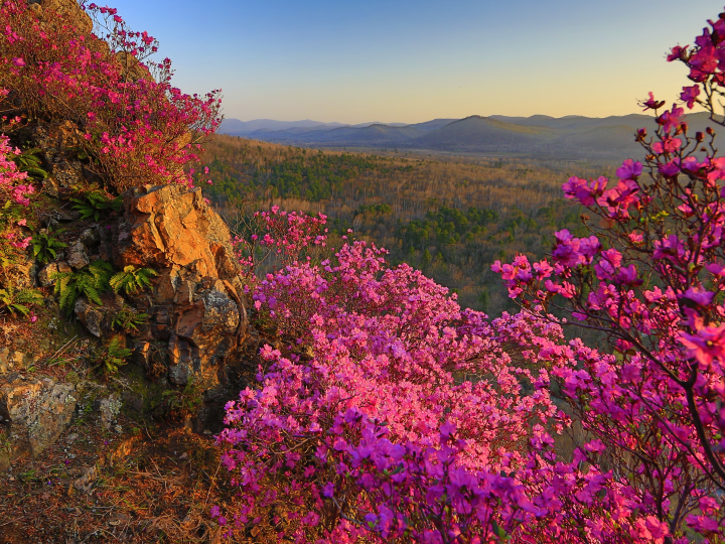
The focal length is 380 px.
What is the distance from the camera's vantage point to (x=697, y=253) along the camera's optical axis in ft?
7.04

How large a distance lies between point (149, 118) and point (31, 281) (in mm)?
3450

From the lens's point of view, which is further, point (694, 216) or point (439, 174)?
point (439, 174)

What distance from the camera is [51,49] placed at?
18.5ft

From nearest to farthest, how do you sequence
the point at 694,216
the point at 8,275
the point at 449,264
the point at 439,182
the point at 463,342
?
the point at 694,216 → the point at 8,275 → the point at 463,342 → the point at 449,264 → the point at 439,182

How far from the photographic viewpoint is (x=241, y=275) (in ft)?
19.3

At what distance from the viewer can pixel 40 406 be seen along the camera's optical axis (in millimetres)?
3584

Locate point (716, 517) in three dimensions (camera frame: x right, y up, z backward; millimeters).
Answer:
(2580, -1782, -3055)

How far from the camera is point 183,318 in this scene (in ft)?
14.7

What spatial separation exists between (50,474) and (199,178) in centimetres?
584

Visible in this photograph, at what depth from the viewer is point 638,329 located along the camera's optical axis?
2720 millimetres

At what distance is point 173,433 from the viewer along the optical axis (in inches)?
161

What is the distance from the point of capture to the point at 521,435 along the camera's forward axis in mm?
5703

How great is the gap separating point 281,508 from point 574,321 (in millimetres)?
3274

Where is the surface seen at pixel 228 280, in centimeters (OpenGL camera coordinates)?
(-185, -10, -517)

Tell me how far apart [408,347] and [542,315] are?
3983 mm

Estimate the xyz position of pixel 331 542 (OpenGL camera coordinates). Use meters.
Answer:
(-0.27, -2.28, -3.36)

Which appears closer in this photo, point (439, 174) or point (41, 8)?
point (41, 8)

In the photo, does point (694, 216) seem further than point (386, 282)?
No

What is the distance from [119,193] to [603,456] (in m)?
7.10

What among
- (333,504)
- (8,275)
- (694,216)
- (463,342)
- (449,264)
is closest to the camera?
(694,216)

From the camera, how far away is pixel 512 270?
101 inches

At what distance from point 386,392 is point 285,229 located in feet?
18.4
